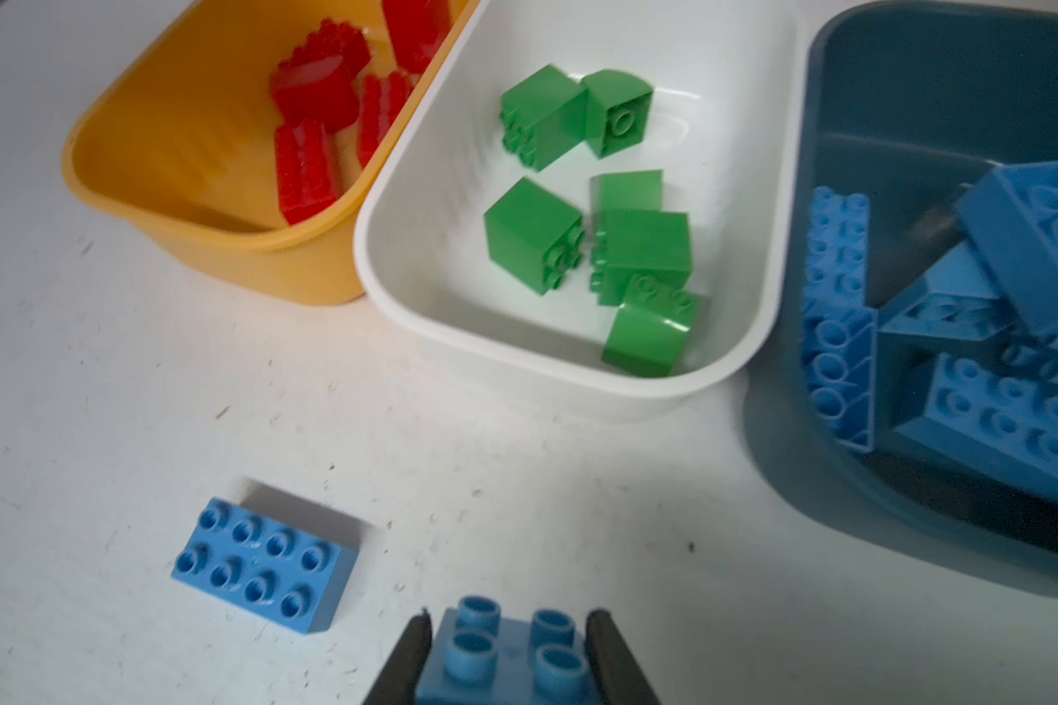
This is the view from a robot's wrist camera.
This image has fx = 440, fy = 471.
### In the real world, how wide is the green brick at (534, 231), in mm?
51 millimeters.

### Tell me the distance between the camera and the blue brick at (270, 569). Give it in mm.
174 millimeters.

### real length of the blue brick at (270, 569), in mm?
66 millimeters.

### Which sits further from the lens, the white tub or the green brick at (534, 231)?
The white tub.

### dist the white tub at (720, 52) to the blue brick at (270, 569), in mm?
340 millimeters.

